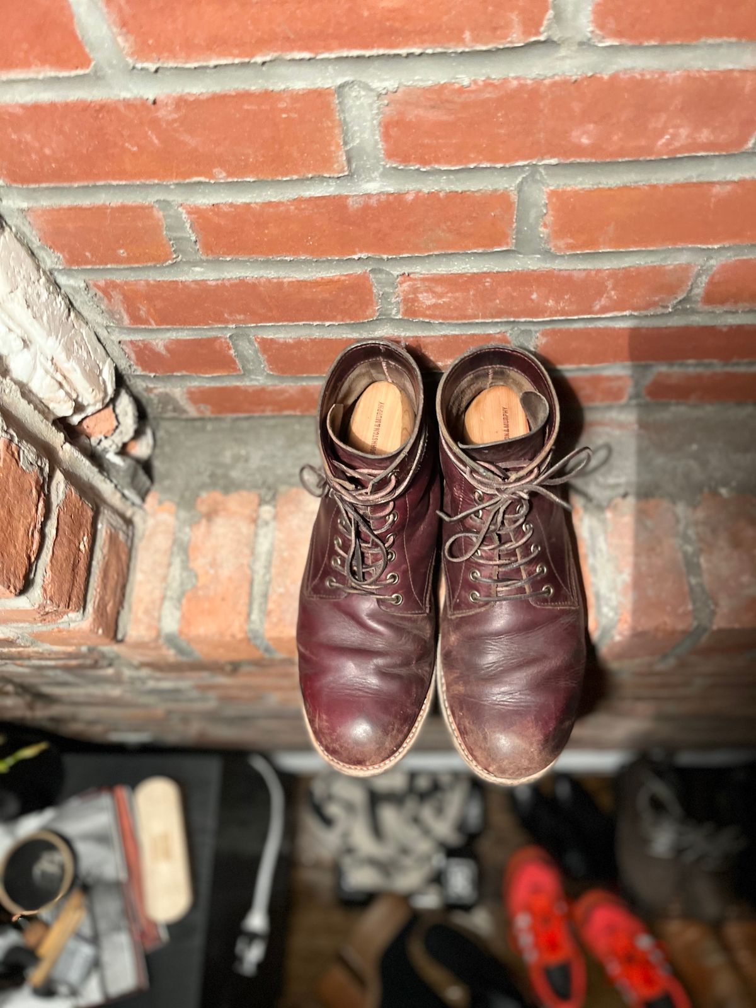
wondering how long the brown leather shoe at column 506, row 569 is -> 30.3cm
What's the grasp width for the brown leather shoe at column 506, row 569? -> 8.9cm
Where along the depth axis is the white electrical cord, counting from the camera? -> 93.8cm
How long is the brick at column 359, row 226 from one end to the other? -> 20.0cm
